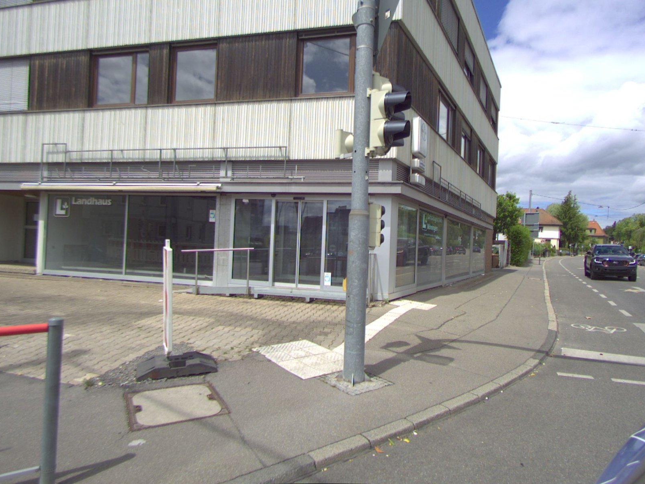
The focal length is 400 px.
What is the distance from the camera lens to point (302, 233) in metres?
9.58

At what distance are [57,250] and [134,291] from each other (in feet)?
15.3

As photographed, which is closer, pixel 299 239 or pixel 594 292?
pixel 299 239

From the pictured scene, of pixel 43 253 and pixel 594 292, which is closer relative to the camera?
pixel 43 253

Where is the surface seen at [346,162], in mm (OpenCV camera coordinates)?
(559, -1760, 9224)

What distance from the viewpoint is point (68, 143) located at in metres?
11.0

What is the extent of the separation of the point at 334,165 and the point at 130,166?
5.55 m

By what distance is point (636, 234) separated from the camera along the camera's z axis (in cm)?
7116

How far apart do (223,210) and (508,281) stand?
1211 centimetres

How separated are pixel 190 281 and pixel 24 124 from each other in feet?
22.2

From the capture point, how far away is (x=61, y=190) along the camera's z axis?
1079 centimetres

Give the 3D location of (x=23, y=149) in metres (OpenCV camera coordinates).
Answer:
(-8.54, -2.53, 11.42)

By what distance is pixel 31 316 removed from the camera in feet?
20.5

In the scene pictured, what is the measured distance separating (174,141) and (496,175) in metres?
18.7

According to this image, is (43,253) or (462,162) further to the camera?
(462,162)

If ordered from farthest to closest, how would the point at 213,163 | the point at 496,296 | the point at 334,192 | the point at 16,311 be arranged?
the point at 496,296
the point at 213,163
the point at 334,192
the point at 16,311

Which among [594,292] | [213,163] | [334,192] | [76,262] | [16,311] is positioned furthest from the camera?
[594,292]

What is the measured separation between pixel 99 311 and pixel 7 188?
7.29 m

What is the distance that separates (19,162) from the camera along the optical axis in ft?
37.7

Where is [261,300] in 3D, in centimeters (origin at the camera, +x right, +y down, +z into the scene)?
(-126, 117, 828)

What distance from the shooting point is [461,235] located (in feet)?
57.8

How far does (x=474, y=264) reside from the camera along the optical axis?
58.3 feet

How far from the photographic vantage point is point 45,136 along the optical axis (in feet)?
36.8
